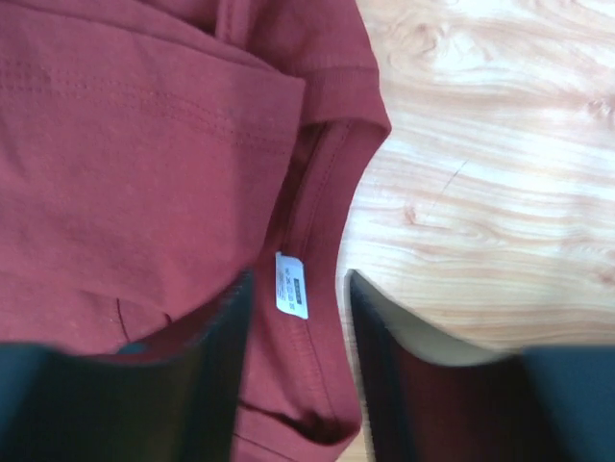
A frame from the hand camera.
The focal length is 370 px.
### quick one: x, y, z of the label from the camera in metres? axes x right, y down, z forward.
(-0.005, 0.032, 0.163)

